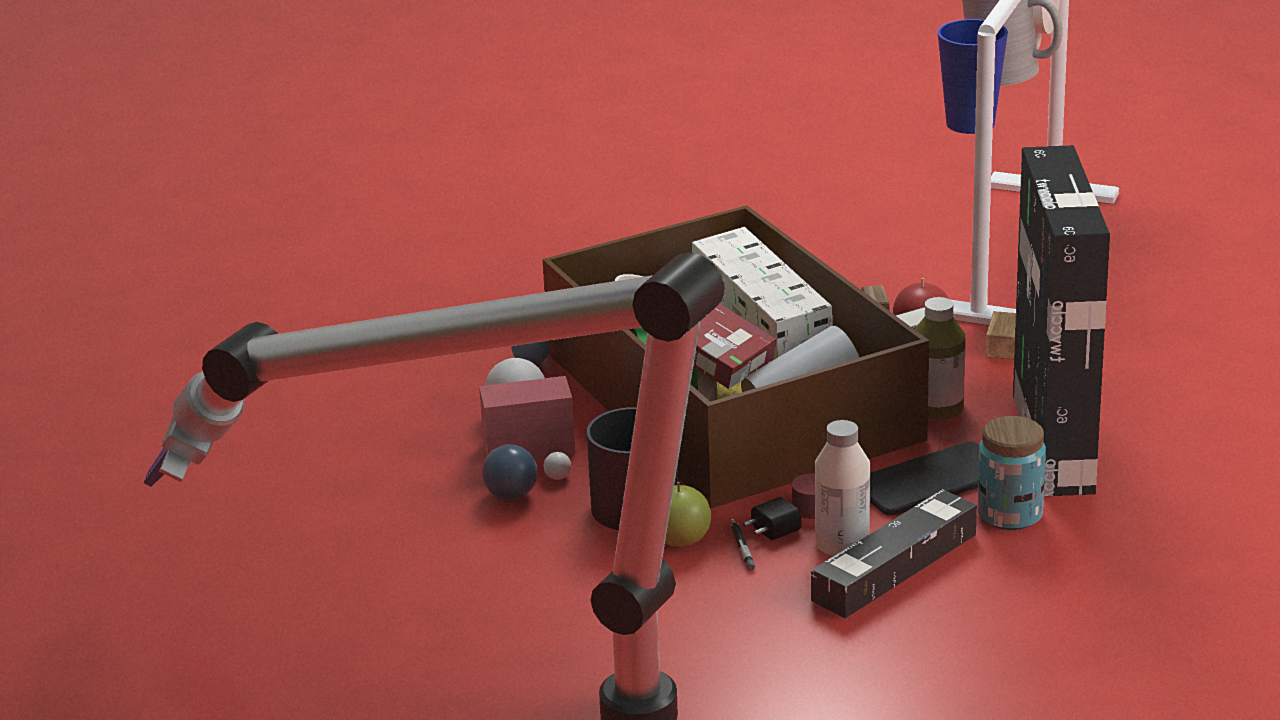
Q1. Depth of the bottle @ [944, 358] from the viewer? Answer in a sentence.
A1. The distance from the camera to the bottle @ [944, 358] is 8.9 ft.

Q2. Please tell me the depth of the spot at [627, 333] as seen from the camera. Answer in a sentence.
A2. The spot at [627, 333] sits 8.8 ft from the camera.

Q3. Please compare the spot at [253, 110] and the ball @ [557, 466] and say which is nearer to the camera. Answer in a sentence.
A3. Comparing the spot at [253, 110] with the ball @ [557, 466], the nearer to the camera is the ball @ [557, 466].

Q4. depth check: the spot at [937, 312] vs the spot at [1155, 204], which is farther
Answer in a sentence.
A4. Of the pair the spot at [937, 312] and the spot at [1155, 204], the one farther out is the spot at [1155, 204].

Q5. Camera distance of the spot at [603, 274]? Answer in a sentence.
A5. The spot at [603, 274] appears at a camera distance of 9.5 ft.

Q6. i need the depth for the spot at [608, 701]
Answer in a sentence.
A6. In camera coordinates, the spot at [608, 701] has a depth of 7.5 ft.

